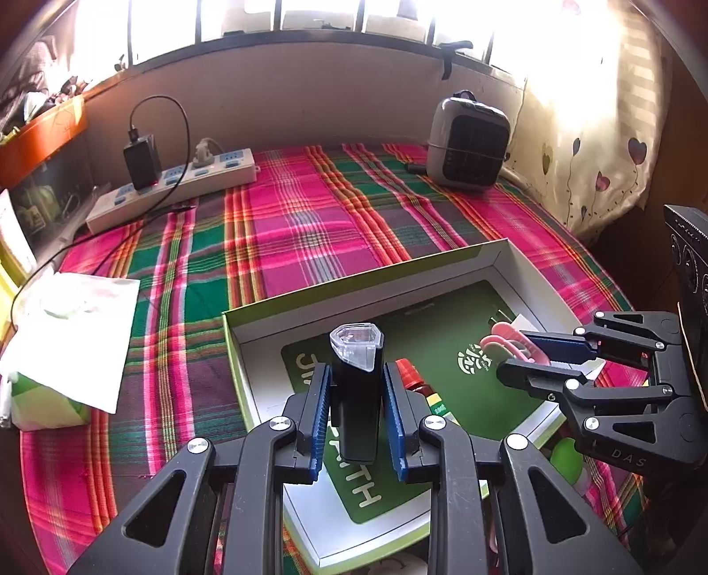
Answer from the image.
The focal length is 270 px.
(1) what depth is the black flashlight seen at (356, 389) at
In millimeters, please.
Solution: roughly 104 millimeters
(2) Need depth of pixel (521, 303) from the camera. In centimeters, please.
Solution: roughly 22.0 centimeters
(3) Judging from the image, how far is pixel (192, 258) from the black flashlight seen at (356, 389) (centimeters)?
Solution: roughly 19.9 centimeters
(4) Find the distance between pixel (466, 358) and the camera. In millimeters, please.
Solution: roughly 180 millimeters
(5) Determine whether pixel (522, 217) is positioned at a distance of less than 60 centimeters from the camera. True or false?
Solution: true
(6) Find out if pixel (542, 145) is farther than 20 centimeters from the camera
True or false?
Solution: true
